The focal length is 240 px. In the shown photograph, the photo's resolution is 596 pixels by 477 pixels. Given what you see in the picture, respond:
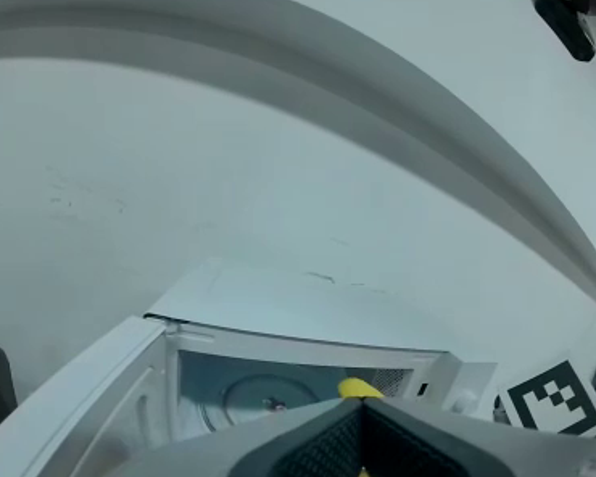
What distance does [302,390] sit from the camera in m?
0.422

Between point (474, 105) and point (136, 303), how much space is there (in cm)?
96.8

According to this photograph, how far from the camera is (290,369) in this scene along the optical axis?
0.477m

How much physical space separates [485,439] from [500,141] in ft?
2.574

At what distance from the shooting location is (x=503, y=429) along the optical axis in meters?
0.043

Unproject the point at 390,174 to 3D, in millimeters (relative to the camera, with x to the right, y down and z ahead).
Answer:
(250, -185, 644)

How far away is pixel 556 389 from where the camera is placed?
83 mm

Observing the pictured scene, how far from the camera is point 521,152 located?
0.521 meters

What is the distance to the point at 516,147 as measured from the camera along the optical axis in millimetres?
516

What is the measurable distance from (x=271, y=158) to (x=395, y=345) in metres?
0.502

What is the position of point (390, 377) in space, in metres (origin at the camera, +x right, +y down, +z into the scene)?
(0.132, 0.207, 0.304)

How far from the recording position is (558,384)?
8.4 centimetres

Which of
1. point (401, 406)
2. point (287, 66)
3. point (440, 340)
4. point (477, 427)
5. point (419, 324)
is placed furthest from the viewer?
point (287, 66)

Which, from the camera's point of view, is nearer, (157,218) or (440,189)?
(157,218)

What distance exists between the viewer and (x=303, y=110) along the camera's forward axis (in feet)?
1.970

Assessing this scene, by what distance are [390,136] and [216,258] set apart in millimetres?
558

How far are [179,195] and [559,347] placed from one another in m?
2.134

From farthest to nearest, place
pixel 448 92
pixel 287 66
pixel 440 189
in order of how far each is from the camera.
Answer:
1. pixel 440 189
2. pixel 287 66
3. pixel 448 92

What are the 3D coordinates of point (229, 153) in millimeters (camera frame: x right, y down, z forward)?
(-163, -199, 581)

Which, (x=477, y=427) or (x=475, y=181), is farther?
(x=475, y=181)

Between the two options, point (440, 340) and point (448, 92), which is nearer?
point (440, 340)

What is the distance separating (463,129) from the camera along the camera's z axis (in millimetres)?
587

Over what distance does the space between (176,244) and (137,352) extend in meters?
0.455
